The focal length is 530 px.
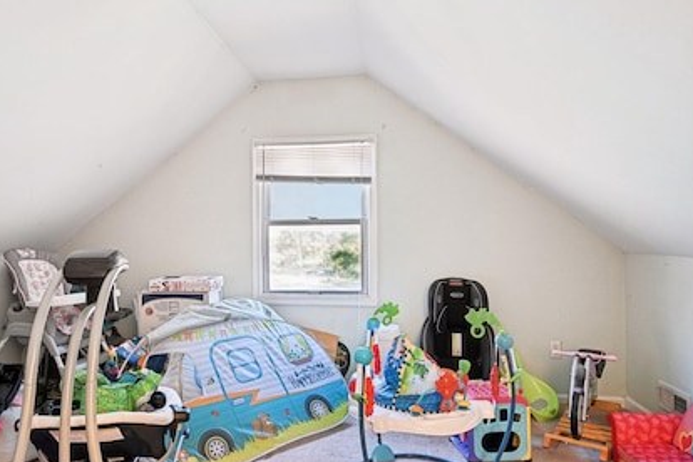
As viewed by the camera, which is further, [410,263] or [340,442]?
[410,263]

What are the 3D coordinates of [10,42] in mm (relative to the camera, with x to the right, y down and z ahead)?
(-1250, -701, 1830)

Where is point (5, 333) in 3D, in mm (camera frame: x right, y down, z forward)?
(-2251, 681, 3316)

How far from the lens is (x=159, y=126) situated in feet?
11.3

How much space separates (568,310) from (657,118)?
2.46 meters

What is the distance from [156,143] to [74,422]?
7.61 ft

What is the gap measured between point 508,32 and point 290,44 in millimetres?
1784

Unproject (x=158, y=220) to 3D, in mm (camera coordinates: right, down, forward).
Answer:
(-1511, -88, 4109)

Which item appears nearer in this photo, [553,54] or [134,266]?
[553,54]

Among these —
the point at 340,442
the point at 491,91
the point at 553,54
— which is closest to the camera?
the point at 553,54

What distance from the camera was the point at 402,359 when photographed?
3.15 m

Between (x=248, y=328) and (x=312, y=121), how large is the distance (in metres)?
1.66

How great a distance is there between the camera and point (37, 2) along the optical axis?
1.77 m

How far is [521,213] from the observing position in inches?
157

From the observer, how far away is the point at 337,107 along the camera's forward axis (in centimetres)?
407

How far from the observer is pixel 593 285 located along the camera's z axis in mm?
3950

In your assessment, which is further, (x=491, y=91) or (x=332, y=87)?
(x=332, y=87)

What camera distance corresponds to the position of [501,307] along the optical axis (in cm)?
399

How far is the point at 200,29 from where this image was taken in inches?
111

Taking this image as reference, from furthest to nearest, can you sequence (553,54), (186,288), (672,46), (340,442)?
(186,288), (340,442), (553,54), (672,46)

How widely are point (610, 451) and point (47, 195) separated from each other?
3.52 metres

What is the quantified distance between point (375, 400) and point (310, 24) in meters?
2.07

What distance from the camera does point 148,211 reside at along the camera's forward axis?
4112 millimetres
